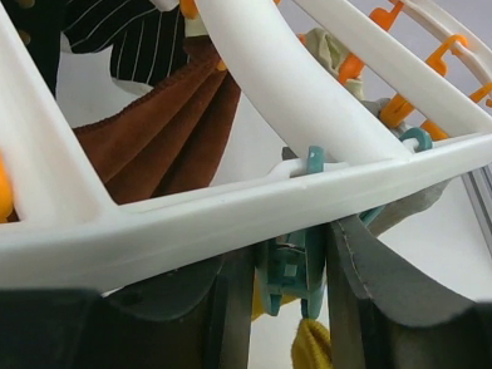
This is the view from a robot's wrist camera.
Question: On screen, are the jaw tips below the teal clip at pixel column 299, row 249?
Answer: No.

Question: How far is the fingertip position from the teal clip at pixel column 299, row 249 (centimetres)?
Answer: Roughly 2.3 cm.

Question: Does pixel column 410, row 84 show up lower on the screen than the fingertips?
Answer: No.

